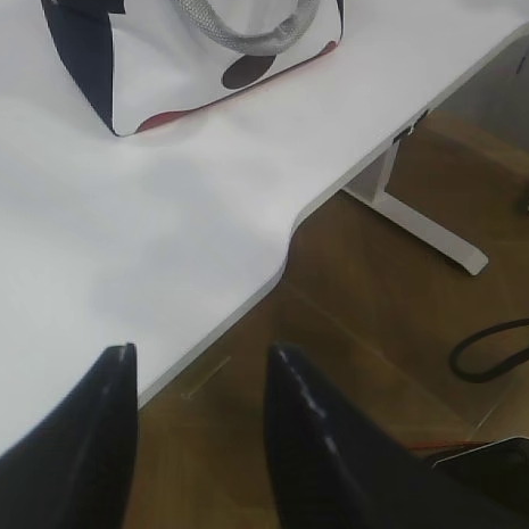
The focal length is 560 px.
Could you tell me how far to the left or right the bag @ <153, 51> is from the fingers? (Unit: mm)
left 32

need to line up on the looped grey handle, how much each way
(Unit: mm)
right 17 / up 67

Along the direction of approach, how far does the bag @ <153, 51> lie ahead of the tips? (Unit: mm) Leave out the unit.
322

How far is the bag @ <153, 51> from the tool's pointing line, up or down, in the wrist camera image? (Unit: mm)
up 56

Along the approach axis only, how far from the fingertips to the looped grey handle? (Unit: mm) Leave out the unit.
270

